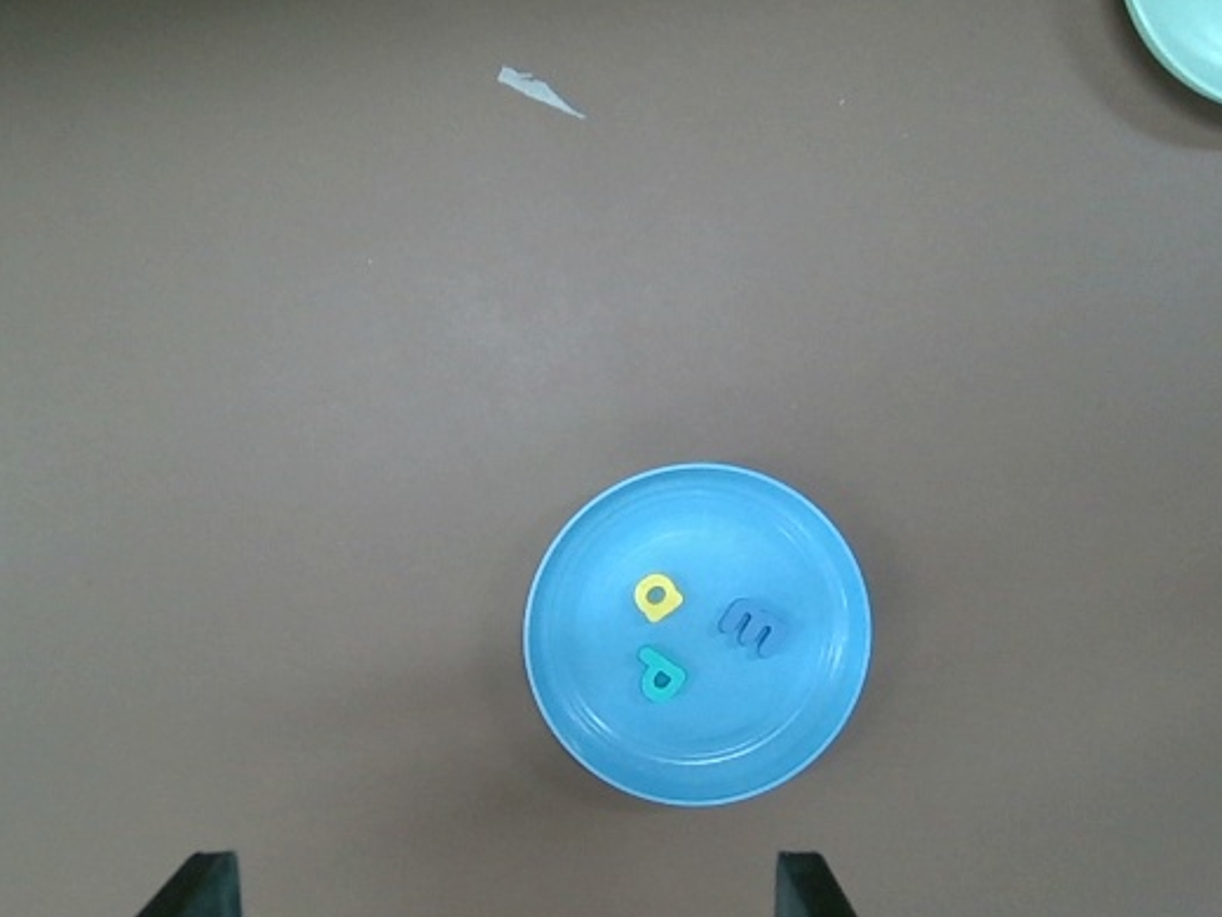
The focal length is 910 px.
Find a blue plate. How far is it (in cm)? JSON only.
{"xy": [693, 700], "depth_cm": 53.5}
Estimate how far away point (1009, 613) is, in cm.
54.4
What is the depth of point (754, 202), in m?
0.53
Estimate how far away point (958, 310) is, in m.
0.53
